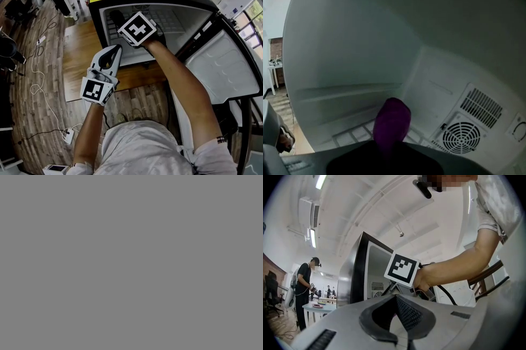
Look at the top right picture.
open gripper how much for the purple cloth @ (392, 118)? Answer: about 5.0 cm
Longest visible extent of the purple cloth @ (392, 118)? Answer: about 7.1 cm
